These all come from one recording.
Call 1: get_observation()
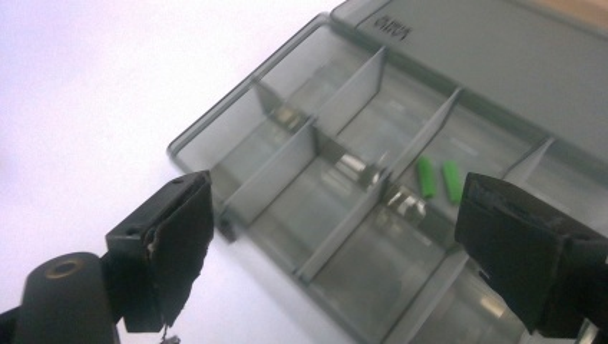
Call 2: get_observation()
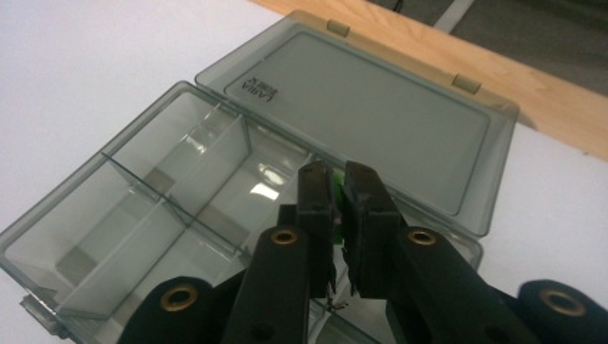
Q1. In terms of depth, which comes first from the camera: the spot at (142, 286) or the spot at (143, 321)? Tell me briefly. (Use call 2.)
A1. The spot at (143, 321), it seems.

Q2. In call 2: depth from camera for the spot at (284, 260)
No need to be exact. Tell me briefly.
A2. Around 6 centimeters.

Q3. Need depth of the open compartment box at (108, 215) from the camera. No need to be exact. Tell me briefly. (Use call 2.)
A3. 19 centimeters, roughly.

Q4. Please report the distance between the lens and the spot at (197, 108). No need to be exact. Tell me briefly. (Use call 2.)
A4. I'd estimate 21 centimeters.

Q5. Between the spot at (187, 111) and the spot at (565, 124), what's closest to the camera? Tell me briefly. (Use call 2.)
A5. The spot at (187, 111) is nearer.

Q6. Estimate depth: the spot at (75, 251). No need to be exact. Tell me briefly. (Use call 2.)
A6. The depth is 18 centimeters.

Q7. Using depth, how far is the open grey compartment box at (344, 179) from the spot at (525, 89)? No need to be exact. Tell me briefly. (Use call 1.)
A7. Straight line: 13 centimeters.

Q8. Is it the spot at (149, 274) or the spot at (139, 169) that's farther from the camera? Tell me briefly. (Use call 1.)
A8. Probably the spot at (139, 169).

